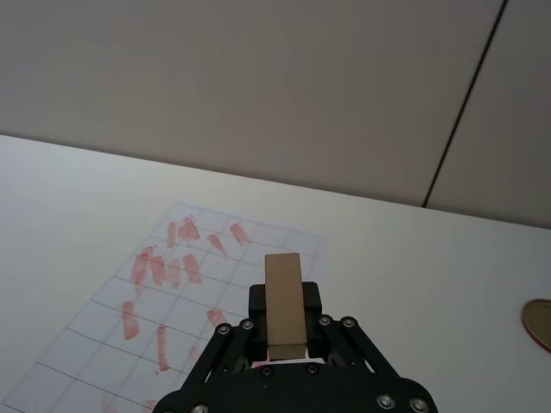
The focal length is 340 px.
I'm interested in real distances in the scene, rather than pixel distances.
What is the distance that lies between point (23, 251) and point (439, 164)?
0.50 meters

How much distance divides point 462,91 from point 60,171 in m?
0.53

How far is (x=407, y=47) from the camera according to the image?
0.35m

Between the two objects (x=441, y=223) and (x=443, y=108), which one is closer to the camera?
(x=443, y=108)

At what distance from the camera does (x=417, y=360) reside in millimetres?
300

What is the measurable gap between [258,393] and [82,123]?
53.3cm

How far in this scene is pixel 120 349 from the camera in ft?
0.97

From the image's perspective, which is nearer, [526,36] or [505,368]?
[505,368]

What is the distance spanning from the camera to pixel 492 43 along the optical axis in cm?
32.8

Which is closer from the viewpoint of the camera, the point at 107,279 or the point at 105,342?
the point at 105,342

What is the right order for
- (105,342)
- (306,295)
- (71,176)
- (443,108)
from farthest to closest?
1. (71,176)
2. (443,108)
3. (105,342)
4. (306,295)

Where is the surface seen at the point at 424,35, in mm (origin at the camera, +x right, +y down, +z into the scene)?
(153, -172, 338)

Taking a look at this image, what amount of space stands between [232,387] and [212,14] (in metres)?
0.38

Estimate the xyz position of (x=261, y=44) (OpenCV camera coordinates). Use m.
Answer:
(-0.013, -0.184, 0.382)

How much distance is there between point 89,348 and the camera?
0.29m

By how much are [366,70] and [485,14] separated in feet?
0.38

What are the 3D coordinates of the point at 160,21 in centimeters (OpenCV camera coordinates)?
(-13.1, -21.7, 39.2)

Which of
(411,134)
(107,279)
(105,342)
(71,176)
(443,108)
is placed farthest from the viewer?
(71,176)

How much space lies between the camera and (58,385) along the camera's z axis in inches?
10.64

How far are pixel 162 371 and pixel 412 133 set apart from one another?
1.198 ft

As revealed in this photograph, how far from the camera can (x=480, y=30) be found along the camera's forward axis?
32.4 cm

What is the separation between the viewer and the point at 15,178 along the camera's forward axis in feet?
1.52

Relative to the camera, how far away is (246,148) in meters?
0.47
